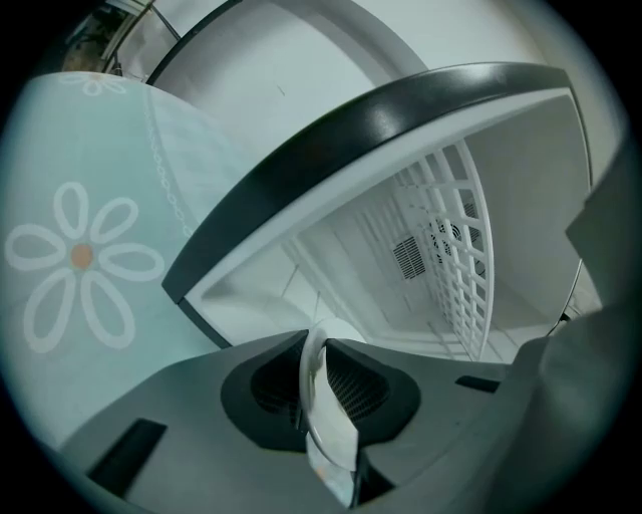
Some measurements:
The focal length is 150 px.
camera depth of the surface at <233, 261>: 6.5 cm
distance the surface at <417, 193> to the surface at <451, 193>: 6.5 cm
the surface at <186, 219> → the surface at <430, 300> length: 45.4 cm
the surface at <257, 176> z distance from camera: 5.0 cm
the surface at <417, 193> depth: 15.5 cm
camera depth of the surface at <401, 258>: 25.9 cm
